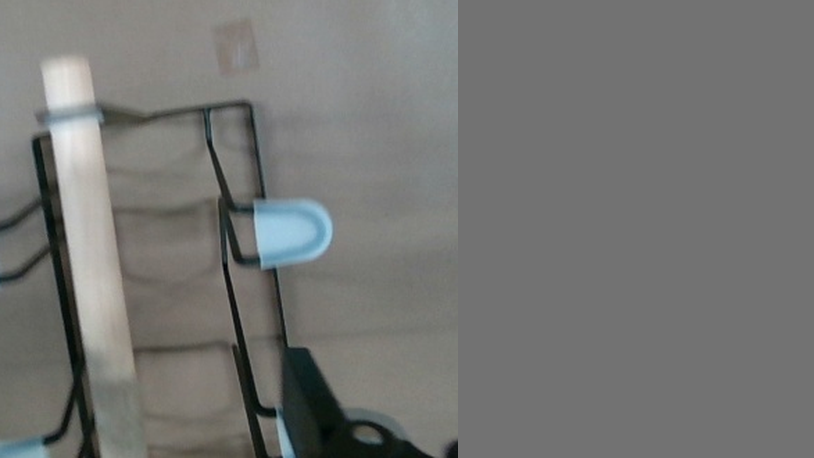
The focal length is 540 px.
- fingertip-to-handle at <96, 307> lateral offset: Left: 0.012 meters
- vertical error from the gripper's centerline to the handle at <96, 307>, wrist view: Up: 0.013 meters
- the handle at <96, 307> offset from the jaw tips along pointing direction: 0.012 meters
